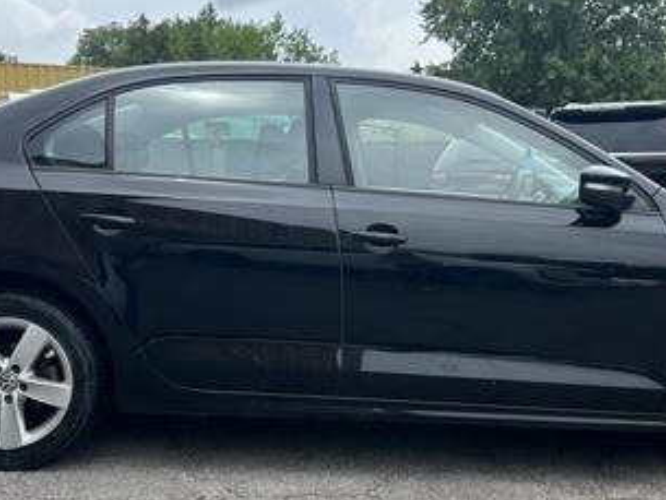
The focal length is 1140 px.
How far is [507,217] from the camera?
14.3ft

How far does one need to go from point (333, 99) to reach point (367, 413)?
1251 mm

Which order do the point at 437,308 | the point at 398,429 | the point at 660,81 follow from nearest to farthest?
the point at 437,308, the point at 398,429, the point at 660,81

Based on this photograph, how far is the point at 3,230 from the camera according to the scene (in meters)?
4.37

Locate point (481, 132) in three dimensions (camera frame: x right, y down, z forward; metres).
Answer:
(0.60, -0.47, 4.56)

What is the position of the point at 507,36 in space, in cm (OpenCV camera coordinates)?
(775, -949, 5046)

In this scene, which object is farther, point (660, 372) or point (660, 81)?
point (660, 81)

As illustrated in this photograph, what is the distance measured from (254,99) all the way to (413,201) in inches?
30.6

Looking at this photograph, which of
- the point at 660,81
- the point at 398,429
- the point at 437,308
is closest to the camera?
the point at 437,308

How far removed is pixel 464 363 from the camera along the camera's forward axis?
4331 mm

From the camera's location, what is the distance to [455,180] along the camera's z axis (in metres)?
4.47

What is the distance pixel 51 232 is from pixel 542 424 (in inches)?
79.5

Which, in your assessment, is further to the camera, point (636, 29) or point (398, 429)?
point (636, 29)

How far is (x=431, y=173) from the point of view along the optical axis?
176 inches

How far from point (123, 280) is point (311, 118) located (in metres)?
0.97

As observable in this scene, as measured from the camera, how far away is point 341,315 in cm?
434

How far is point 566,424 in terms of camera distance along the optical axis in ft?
14.4

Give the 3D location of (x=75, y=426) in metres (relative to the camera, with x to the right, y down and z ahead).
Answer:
(-0.98, 0.67, 4.39)

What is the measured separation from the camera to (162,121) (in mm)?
4553

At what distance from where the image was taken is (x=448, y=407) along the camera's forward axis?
4363 millimetres

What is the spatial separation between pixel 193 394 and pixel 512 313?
1264 millimetres

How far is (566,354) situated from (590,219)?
0.53m
